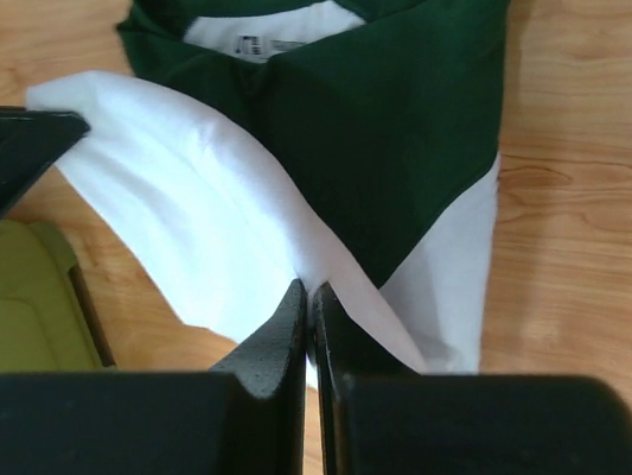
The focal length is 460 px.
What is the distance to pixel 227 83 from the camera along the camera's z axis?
25.7 cm

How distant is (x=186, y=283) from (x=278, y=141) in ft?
0.30

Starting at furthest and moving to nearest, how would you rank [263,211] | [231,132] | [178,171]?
[178,171] > [231,132] > [263,211]

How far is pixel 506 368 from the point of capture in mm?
262

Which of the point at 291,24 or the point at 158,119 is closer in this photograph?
the point at 158,119

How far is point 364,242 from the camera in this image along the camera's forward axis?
251 mm

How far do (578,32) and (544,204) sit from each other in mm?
76

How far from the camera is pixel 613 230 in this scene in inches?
8.12

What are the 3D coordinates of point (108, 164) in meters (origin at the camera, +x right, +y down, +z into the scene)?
(-0.111, -0.039, 0.244)

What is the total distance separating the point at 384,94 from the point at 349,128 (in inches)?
1.04

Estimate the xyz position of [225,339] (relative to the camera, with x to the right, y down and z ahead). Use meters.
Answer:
(-0.078, 0.088, 0.400)

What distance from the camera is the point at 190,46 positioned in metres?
0.28

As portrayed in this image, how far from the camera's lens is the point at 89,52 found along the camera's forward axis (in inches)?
14.13

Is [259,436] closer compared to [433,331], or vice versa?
[259,436]

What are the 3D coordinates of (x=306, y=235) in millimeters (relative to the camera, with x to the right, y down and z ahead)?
(-3, -1, 163)

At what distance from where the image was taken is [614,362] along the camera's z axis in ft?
0.75

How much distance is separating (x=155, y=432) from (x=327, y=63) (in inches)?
9.07

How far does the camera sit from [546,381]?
0.03 metres

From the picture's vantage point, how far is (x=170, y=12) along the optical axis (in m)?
0.28

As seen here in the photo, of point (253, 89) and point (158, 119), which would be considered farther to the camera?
point (253, 89)

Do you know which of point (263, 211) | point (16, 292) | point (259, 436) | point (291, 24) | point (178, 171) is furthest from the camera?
point (16, 292)

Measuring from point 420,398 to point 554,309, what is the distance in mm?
233

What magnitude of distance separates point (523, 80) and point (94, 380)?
21.7cm
